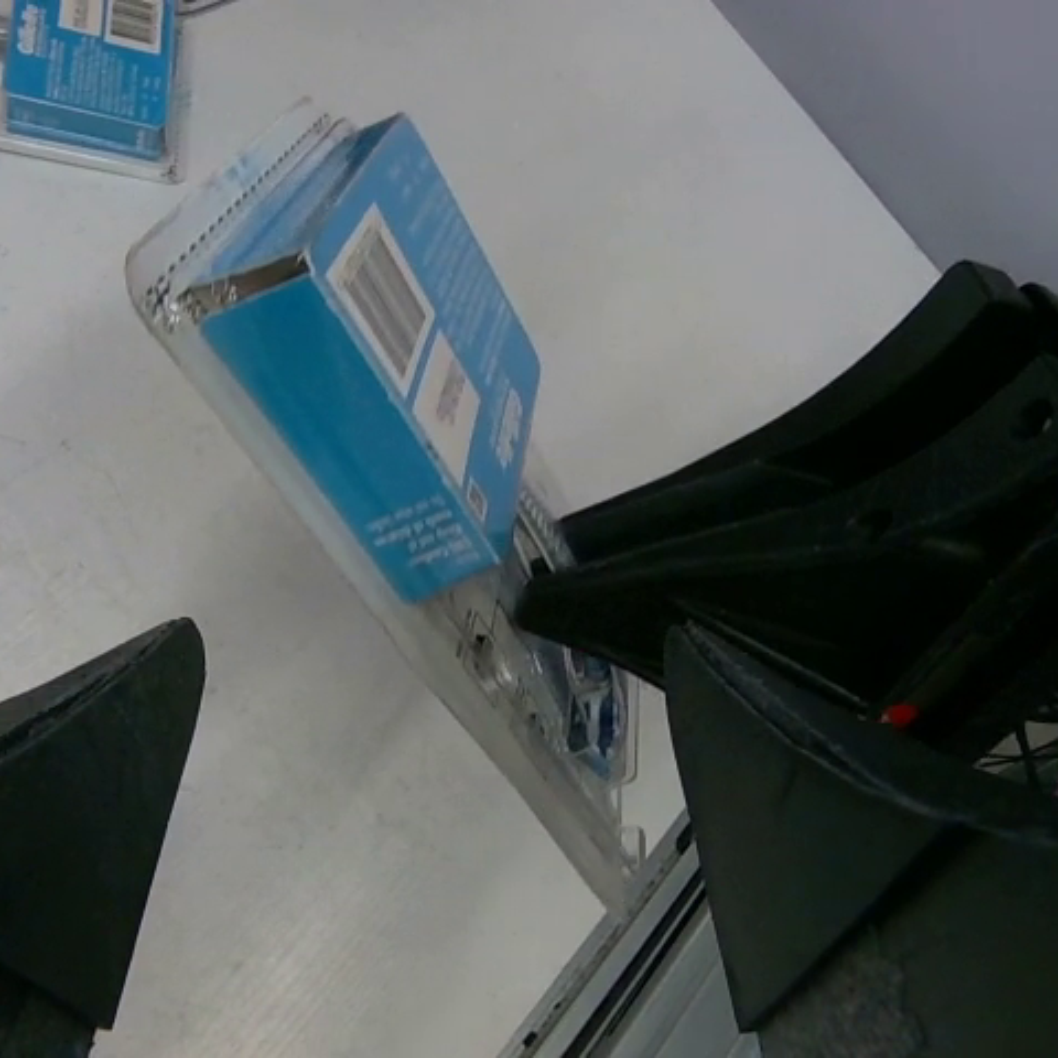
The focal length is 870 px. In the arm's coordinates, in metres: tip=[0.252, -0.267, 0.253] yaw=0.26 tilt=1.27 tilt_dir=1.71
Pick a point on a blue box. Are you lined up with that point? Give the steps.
Blue box: pixel (373, 336)
Spot straight below the gripper: (394, 665)
Gap right in the image ≈ -0.019 m
Gap up in the image ≈ 0.044 m
Image right, in the arm's axes = (cos(yaw), sin(yaw)) = (cos(0.26), sin(0.26)) = (0.966, 0.257)
Image up, in the arm's axes = (-sin(yaw), cos(yaw)) = (-0.257, 0.966)
Move = gap right × image right + gap up × image up = -0.019 × (0.966, 0.257) + 0.044 × (-0.257, 0.966) = (-0.030, 0.038) m
Goal = tip + move = (0.252, -0.267) + (-0.030, 0.038) = (0.222, -0.229) m
Length of the move = √((-0.030)² + 0.038²) = 0.048 m
Lined up (within 0.02 m)? 0.048 ≥ 0.02, so no
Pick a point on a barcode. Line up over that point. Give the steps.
Barcode: pixel (378, 287)
Spot straight below the gripper: (394, 665)
Gap right in the image ≈ -0.018 m
Gap up in the image ≈ 0.057 m
Image right, in the arm's axes = (cos(yaw), sin(yaw)) = (cos(0.26), sin(0.26)) = (0.966, 0.257)
Image up, in the arm's axes = (-sin(yaw), cos(yaw)) = (-0.257, 0.966)
Move = gap right × image right + gap up × image up = -0.018 × (0.966, 0.257) + 0.057 × (-0.257, 0.966) = (-0.032, 0.050) m
Goal = tip + move = (0.252, -0.267) + (-0.032, 0.050) = (0.220, -0.217) m
Length of the move = √((-0.032)² + 0.050²) = 0.059 m
Already lined up (within 0.02 m)? 0.059 ≥ 0.02, so no
